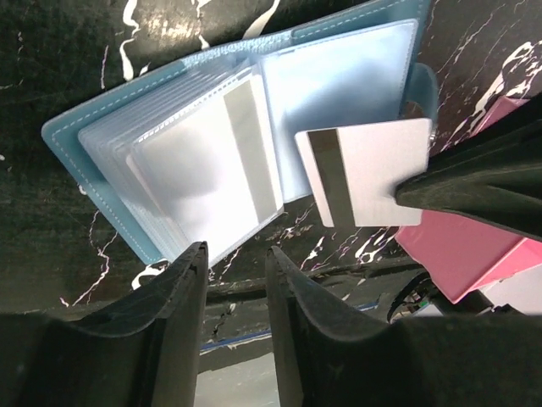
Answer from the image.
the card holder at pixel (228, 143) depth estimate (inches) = 6
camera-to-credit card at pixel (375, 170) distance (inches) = 7
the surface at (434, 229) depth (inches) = 13
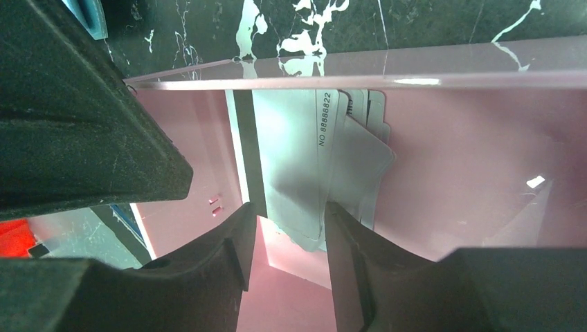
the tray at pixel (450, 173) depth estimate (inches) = 5
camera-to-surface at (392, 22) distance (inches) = 5
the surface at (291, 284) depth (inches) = 8
